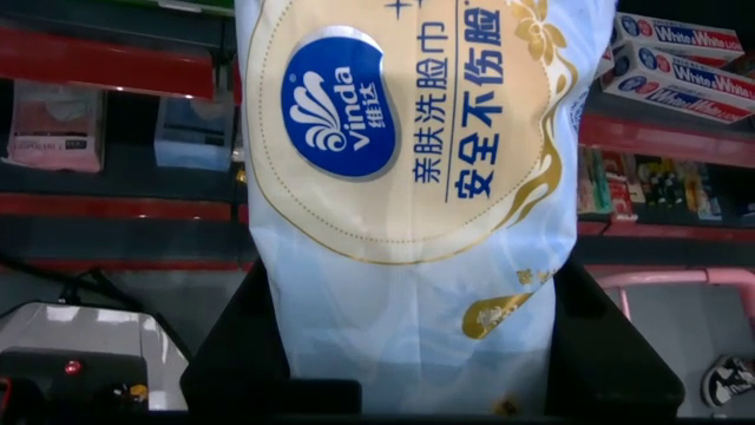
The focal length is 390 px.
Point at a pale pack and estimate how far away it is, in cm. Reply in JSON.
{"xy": [654, 77], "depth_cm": 41.3}
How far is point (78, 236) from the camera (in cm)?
98.0
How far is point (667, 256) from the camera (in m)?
1.392
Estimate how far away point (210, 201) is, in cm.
69.9
